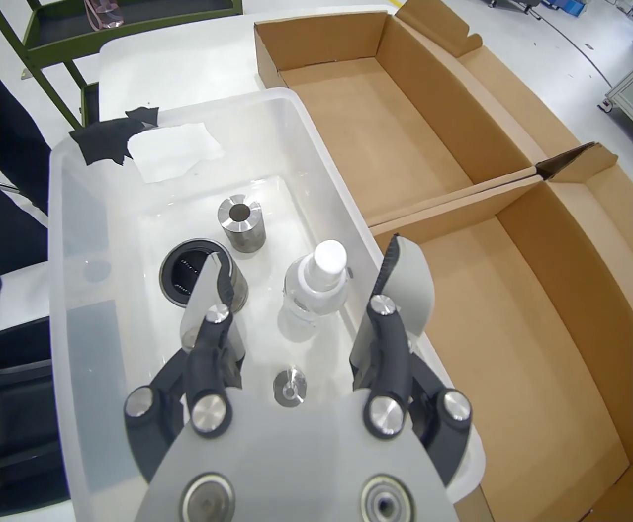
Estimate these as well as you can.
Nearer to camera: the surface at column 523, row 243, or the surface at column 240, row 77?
surface at column 523, row 243

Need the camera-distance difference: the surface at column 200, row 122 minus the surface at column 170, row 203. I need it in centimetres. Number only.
-6.7

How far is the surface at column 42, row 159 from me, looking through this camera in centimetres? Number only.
57.2

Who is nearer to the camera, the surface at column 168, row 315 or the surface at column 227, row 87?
surface at column 168, row 315

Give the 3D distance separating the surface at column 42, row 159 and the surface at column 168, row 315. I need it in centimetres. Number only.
71.5

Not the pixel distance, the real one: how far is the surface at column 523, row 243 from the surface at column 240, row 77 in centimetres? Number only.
44.3

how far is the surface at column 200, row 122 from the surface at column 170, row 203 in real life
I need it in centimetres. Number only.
10.5

